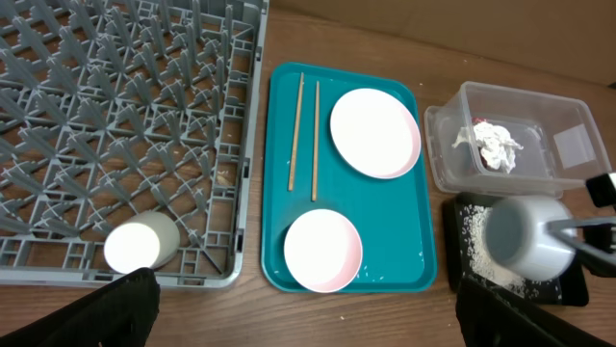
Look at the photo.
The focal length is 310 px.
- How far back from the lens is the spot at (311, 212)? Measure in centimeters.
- 47.4 centimeters
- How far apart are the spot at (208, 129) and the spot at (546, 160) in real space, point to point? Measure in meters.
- 0.728 meters
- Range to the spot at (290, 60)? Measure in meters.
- 0.616 meters
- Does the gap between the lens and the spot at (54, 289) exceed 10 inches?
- yep
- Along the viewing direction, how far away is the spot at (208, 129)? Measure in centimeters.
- 47.2 centimeters
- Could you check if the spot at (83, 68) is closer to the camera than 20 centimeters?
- nope
